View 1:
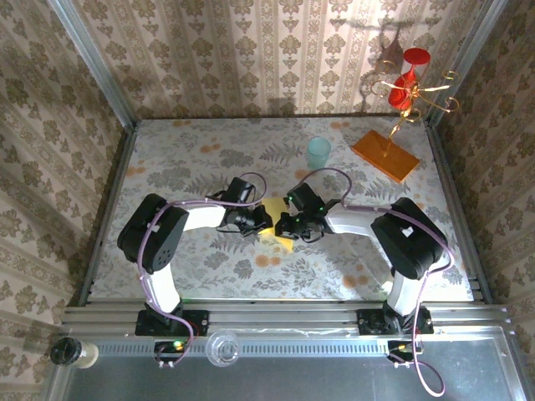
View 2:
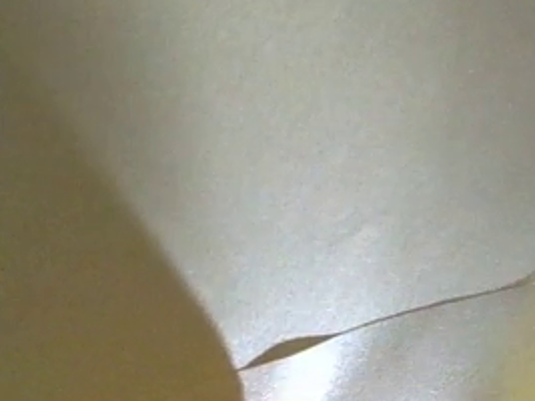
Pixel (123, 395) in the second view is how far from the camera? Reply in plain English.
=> Maybe 8 cm.
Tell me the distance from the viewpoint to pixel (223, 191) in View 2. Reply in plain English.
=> Somewhere near 8 cm.
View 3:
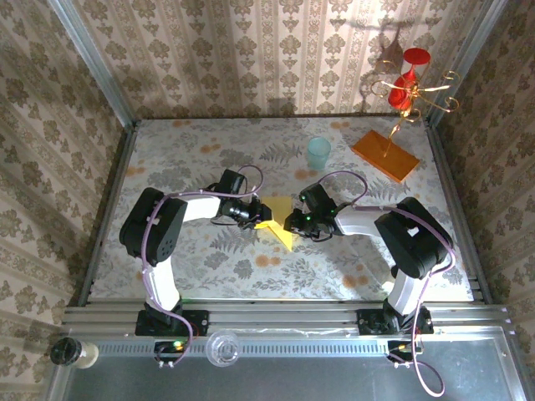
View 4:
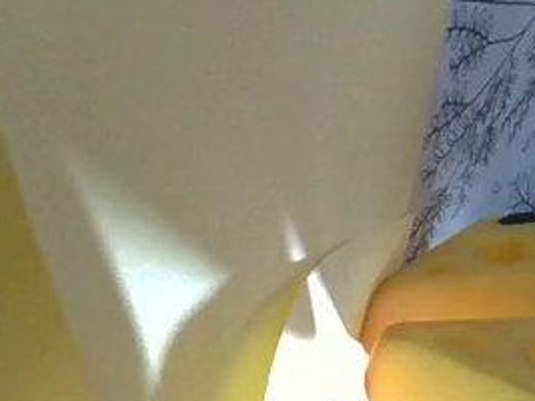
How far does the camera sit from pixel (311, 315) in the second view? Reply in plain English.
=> Close to 9 cm.
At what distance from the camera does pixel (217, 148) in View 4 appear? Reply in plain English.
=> Approximately 10 cm.
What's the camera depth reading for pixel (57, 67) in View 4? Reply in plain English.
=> Somewhere near 7 cm.
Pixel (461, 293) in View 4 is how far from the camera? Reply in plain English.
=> Pixel (461, 293) in View 4 sits about 15 cm away.
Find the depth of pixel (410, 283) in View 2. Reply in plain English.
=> It's roughly 11 cm from the lens.
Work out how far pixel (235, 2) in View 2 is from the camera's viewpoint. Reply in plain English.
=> Its depth is about 7 cm.
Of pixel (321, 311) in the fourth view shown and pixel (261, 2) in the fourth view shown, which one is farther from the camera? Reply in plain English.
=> Pixel (321, 311) in the fourth view shown is further away.
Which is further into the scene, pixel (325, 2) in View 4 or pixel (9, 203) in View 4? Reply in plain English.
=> pixel (325, 2) in View 4
